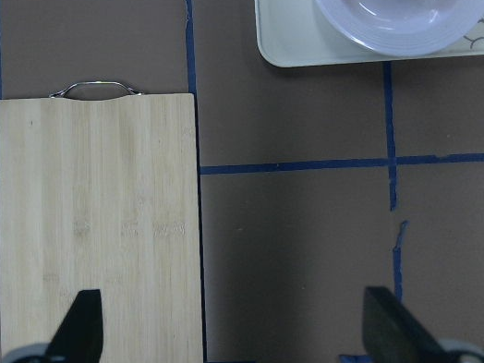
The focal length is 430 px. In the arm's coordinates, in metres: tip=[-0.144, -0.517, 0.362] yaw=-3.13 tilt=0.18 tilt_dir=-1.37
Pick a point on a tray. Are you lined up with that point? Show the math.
Tray: at (296, 37)
Going straight down, the gripper lands at: (214, 214)
Error right in the image ≈ 0.108 m
Error up in the image ≈ 0.218 m
Image right, in the arm's axes = (cos(yaw), sin(yaw)) = (cos(-3.13), sin(-3.13)) = (-1.000, -0.012)
Image up, in the arm's axes = (-sin(yaw), cos(yaw)) = (0.012, -1.000)
Move = error right × image right + error up × image up = 0.108 × (-1.000, -0.012) + 0.218 × (0.012, -1.000) = (-0.105, -0.219) m
New position = tip + move = (-0.144, -0.517) + (-0.105, -0.219) = (-0.249, -0.736) m
Length of the move = √((-0.105)² + (-0.219)²) = 0.243 m
Lined up (within 0.02 m)? 0.243 ≥ 0.02, so no
